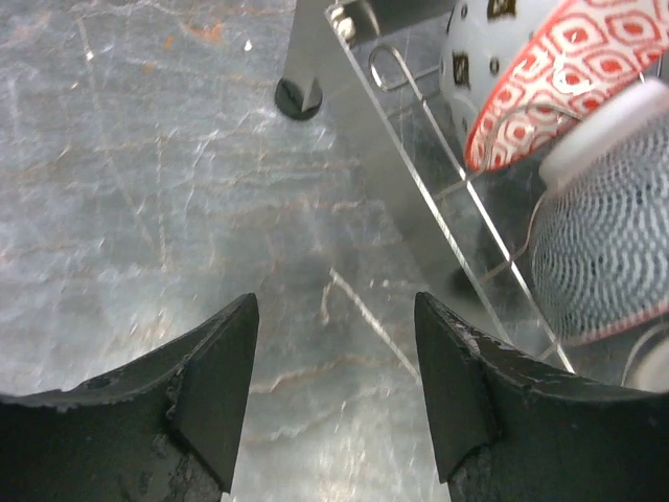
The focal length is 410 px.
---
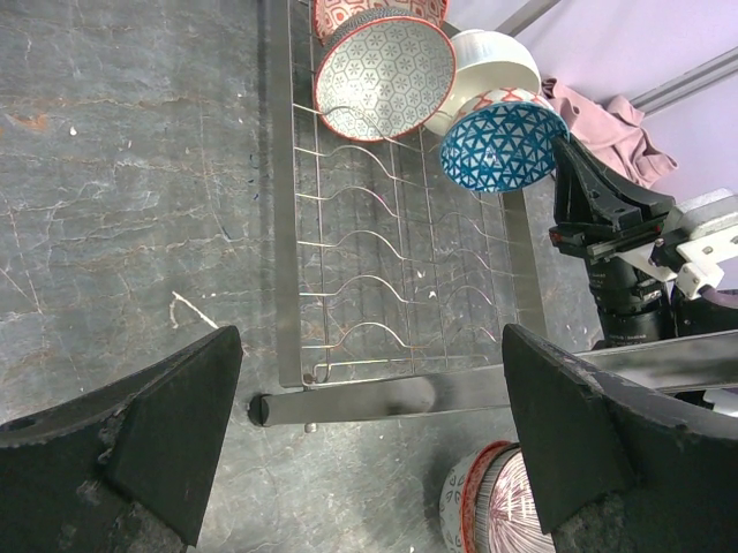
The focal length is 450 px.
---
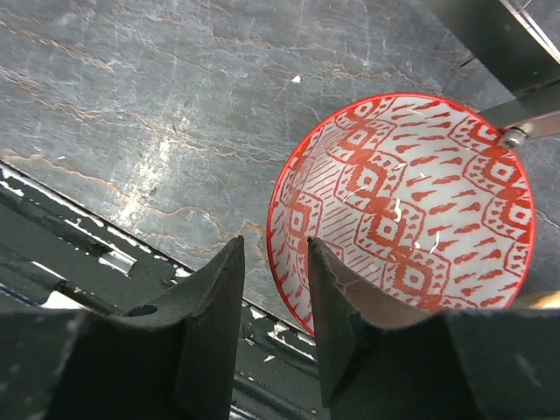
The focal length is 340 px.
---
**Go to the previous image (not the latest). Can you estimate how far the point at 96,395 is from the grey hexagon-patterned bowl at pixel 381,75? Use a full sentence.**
The distance of the grey hexagon-patterned bowl at pixel 381,75 from the point at 96,395 is about 0.38 metres.

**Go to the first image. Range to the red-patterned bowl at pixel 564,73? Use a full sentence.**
The camera is separated from the red-patterned bowl at pixel 564,73 by 0.13 metres.

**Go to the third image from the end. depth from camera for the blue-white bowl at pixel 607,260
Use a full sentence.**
Along the camera's viewing axis, the blue-white bowl at pixel 607,260 is 0.12 metres out.

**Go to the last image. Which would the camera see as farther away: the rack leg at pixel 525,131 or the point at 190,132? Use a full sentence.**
Of the rack leg at pixel 525,131 and the point at 190,132, the one sitting further away is the point at 190,132.

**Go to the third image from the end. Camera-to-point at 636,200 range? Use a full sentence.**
By my estimate, the point at 636,200 is 0.11 metres from the camera.

